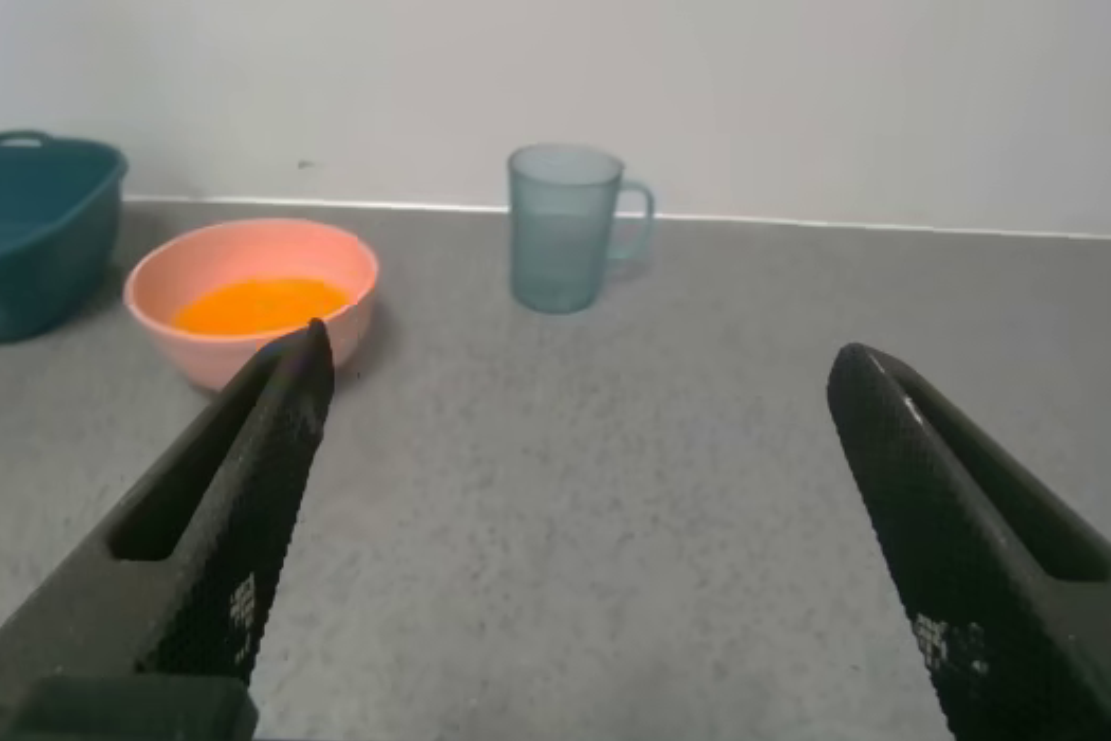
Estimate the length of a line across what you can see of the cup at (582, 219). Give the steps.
Actual size ≈ 12.6 cm
Edge pixels: (581, 146), (584, 307)
Apparent size = sqrt((584 - 581)^2 + (307 - 146)^2) = 161 px
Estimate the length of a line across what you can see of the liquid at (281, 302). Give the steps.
Actual size ≈ 11.0 cm
Edge pixels: (173, 317), (343, 294)
Apparent size = sqrt((343 - 173)^2 + (317 - 294)^2) = 172 px
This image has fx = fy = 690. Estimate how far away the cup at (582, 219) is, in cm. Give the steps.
Depth = focal length * actual size / apparent size = 690 * 12.6 / 161 = 54.0 cm
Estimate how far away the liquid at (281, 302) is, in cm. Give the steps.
Depth = focal length * actual size / apparent size = 690 * 11.0 / 172 = 44.1 cm
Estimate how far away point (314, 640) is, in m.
0.312
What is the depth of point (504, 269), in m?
0.596
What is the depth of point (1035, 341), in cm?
55.1
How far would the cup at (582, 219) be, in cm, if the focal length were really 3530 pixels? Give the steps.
Depth = focal length * actual size / apparent size = 3530 * 12.6 / 161 = 276.3 cm
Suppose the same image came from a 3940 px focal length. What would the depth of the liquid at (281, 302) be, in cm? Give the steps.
Depth = focal length * actual size / apparent size = 3940 * 11.0 / 172 = 252.0 cm
